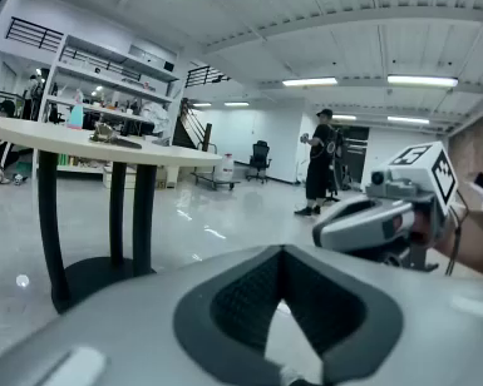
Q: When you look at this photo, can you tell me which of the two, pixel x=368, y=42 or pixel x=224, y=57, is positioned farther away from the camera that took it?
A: Pixel x=224, y=57
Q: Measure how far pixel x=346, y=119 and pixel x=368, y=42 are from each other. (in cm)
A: 271 cm
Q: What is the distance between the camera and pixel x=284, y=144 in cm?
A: 472 cm
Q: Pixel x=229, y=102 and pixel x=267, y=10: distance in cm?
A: 310 cm
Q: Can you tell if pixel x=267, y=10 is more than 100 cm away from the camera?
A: Yes
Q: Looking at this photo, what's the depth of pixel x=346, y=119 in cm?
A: 430 cm
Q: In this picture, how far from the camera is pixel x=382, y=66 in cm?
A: 225 cm
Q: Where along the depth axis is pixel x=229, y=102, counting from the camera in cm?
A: 482 cm
